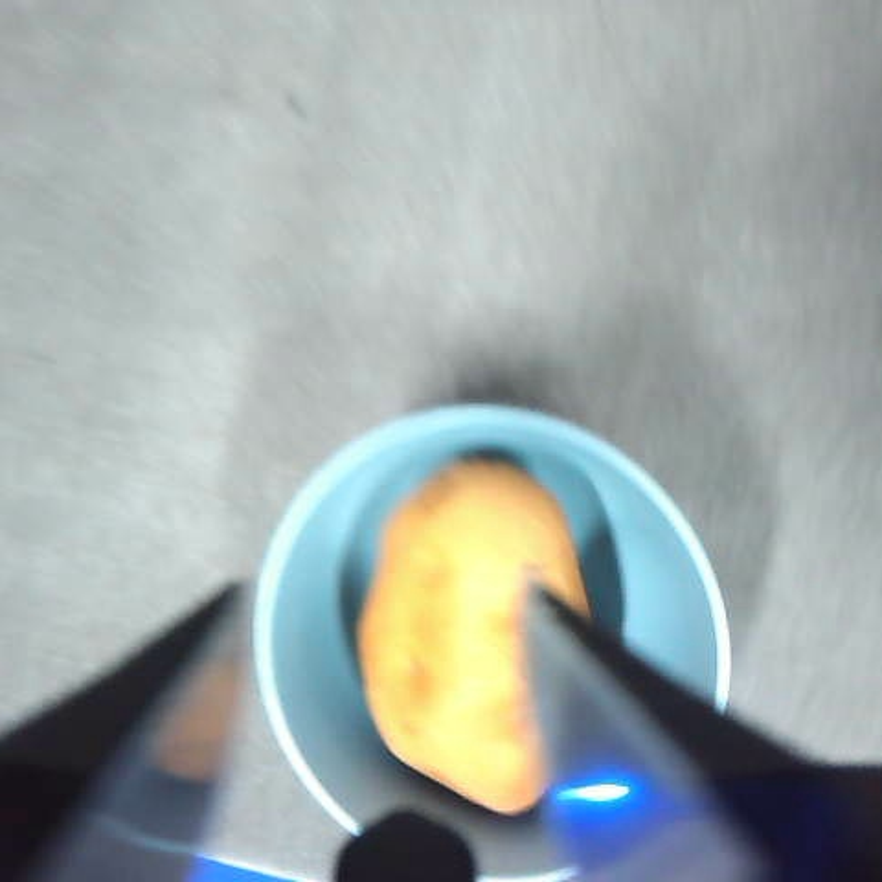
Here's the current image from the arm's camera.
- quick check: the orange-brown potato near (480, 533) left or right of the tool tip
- right
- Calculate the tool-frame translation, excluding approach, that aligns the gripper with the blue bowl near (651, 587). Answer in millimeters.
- 71 mm to the right; 48 mm down
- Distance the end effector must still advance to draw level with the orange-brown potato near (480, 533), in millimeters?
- 74 mm
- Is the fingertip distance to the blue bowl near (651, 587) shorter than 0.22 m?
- yep
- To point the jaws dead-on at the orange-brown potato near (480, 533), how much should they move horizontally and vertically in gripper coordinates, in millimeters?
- 22 mm to the right; 27 mm down
